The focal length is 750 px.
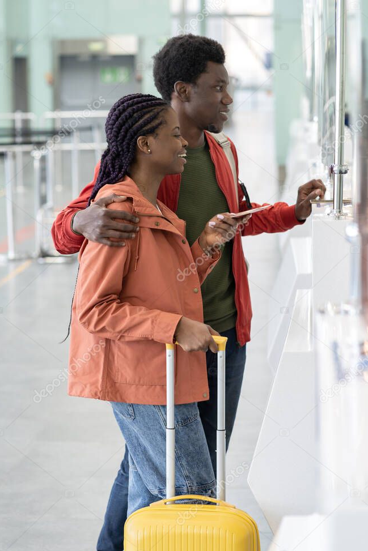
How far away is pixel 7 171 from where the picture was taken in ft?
26.8

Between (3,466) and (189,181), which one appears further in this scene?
(3,466)

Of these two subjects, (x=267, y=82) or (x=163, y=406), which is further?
(x=267, y=82)

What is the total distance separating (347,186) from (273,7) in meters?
12.6

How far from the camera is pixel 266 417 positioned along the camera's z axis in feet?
8.78

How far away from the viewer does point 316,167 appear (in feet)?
15.9

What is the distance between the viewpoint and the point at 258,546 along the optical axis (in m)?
1.86

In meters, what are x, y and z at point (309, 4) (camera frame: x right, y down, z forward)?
(0.96, -2.08, 5.73)

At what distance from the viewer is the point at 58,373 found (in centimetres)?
481

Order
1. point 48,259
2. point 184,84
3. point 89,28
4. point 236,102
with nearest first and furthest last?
point 184,84 < point 48,259 < point 89,28 < point 236,102

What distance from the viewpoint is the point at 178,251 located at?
6.45 ft

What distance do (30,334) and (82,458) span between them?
2.17 m

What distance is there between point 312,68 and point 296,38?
9.16 metres

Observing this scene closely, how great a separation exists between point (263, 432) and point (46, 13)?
17289mm

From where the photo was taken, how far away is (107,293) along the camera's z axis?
1.80 metres

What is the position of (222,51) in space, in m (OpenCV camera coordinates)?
(0.12, -0.71, 2.36)

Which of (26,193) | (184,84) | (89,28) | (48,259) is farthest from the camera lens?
(89,28)

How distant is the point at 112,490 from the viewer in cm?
248

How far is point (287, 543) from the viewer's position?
1.90 meters

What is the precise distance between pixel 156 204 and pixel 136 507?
33.3 inches

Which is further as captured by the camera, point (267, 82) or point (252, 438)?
point (267, 82)

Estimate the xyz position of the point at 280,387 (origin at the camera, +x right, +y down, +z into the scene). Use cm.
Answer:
(35, 40, 269)

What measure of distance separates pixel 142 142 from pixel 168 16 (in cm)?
1615
